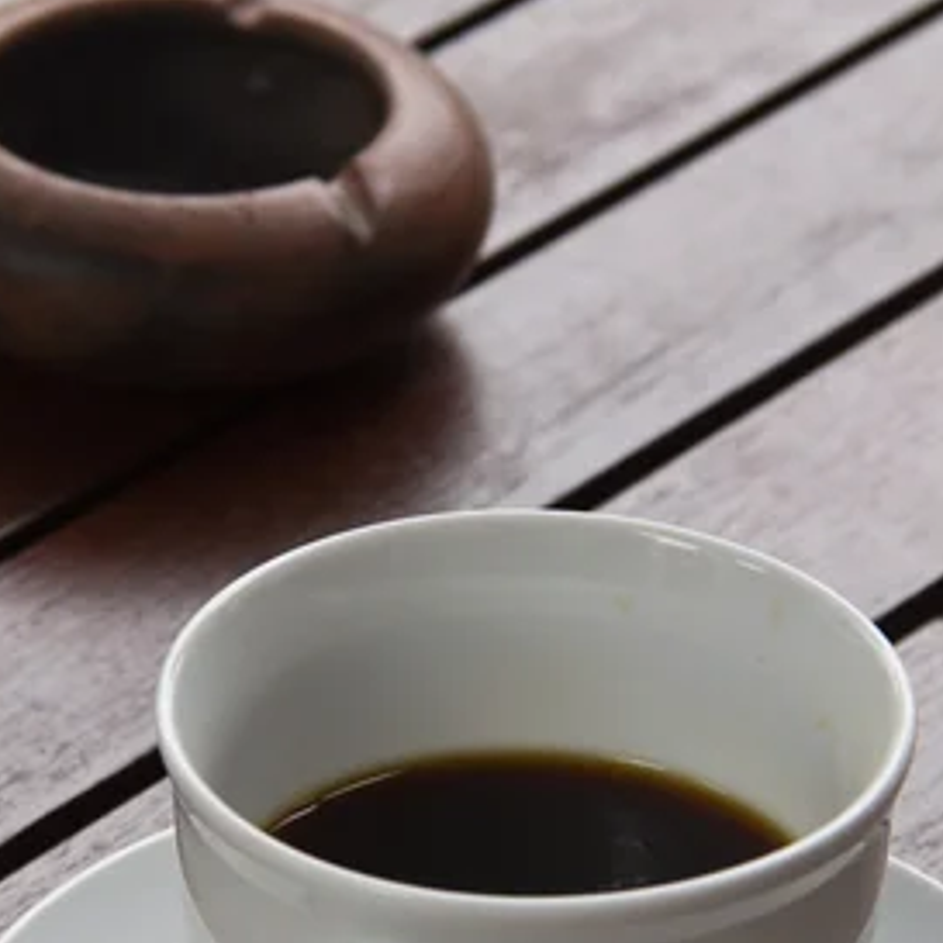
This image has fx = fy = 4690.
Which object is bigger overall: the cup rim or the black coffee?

the cup rim

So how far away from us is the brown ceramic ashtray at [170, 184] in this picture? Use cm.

80.9cm

